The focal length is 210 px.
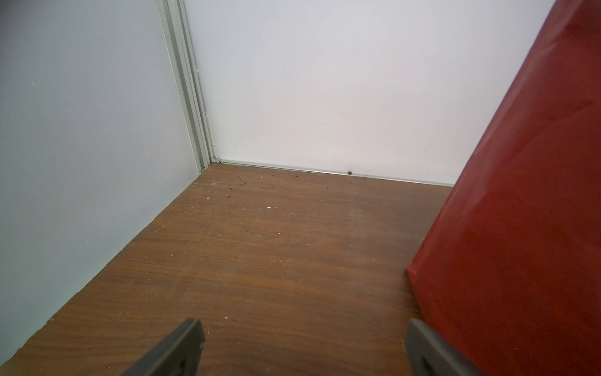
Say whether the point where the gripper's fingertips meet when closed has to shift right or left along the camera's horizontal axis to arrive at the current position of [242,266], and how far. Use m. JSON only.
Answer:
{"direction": "left", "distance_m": 0.068}

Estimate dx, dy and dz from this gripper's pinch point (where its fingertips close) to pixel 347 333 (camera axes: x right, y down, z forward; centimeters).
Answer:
(4.3, 6.8, 9.9)

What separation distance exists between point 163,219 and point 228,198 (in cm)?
9.8

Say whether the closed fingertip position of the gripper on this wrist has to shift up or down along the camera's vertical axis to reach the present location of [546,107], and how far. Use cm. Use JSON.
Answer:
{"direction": "up", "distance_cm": 9.4}

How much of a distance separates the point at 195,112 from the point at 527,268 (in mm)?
497

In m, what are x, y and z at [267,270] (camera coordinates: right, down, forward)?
(-0.038, 0.081, 0.246)

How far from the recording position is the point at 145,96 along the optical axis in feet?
1.073

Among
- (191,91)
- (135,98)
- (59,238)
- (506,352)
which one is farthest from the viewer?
(191,91)

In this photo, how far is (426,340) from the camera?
3.05 inches

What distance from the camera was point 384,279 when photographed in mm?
240

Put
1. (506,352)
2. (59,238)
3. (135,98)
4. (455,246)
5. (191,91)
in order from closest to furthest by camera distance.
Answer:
1. (506,352)
2. (455,246)
3. (59,238)
4. (135,98)
5. (191,91)

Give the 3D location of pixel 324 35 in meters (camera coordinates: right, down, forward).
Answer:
(0.041, -0.257, 0.359)

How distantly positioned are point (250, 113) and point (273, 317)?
37.4 cm

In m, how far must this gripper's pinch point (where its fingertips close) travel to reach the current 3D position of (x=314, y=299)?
0.134

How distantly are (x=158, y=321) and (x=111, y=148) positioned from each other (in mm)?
224

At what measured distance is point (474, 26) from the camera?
337mm

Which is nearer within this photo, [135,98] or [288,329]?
[288,329]

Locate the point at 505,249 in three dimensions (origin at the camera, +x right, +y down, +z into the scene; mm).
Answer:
(126, 30, 128)

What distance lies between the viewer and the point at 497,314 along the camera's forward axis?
0.424 ft

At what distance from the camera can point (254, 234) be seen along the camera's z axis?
0.291m

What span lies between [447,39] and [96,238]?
58.5 cm

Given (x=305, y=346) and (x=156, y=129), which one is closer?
(x=305, y=346)

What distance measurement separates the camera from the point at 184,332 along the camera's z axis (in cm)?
7.5

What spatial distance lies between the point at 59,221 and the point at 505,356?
392 mm

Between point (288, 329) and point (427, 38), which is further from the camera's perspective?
point (427, 38)

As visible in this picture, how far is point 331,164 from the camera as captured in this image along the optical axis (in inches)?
18.63

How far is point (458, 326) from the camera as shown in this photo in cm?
16.1
